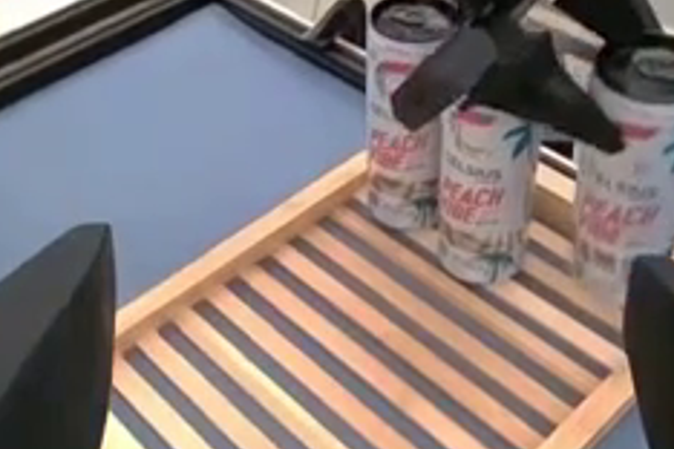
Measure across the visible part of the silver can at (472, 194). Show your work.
Real size ~ 5.4 cm
Edge pixels: (438, 191), (530, 199)
Apparent size = sqrt((530 - 438)**2 + (199 - 191)**2) = 92 px
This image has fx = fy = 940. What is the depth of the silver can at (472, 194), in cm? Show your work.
Distance = focal length * real size / apparent size = 940 * 5.4 / 92 = 55.2 cm
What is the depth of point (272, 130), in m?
0.737
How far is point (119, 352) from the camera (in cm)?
57.1
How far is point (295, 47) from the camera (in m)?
0.817
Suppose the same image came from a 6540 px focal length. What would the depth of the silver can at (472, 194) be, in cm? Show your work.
Distance = focal length * real size / apparent size = 6540 * 5.4 / 92 = 383.9 cm
